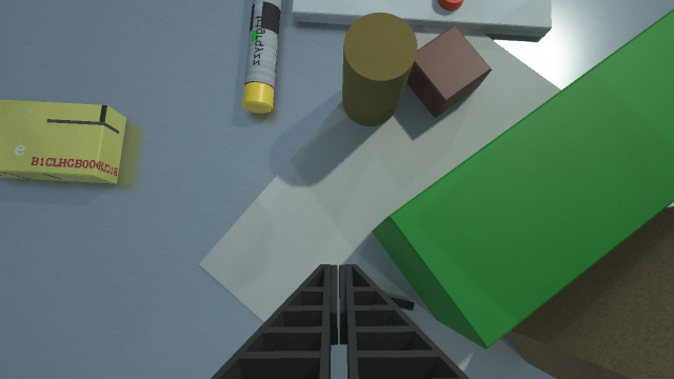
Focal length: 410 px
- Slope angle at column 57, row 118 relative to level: 0°
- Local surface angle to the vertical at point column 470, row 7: 90°
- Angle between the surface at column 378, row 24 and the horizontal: 0°
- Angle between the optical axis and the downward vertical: 10°
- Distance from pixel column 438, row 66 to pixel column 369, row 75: 6 cm
